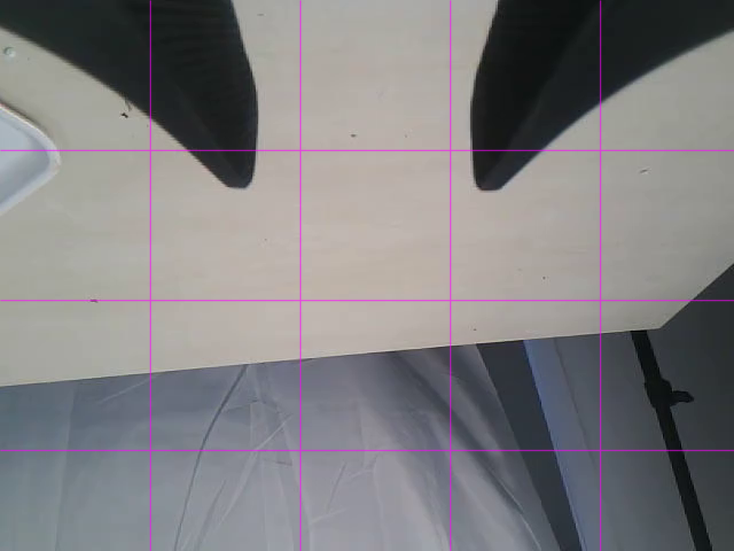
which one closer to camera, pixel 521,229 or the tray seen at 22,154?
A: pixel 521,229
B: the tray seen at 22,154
B
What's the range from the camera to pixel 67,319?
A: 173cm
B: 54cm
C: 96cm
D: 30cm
B
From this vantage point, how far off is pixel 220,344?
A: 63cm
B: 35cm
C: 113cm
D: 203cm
A
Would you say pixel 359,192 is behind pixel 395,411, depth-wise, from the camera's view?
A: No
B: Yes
A
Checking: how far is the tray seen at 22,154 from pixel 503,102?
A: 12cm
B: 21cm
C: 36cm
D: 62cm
C
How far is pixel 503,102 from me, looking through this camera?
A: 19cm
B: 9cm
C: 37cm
B
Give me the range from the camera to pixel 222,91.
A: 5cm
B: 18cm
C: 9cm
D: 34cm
C
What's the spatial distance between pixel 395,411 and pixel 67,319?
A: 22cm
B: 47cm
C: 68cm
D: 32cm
B
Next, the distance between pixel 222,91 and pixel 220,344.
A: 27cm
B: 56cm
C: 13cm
B
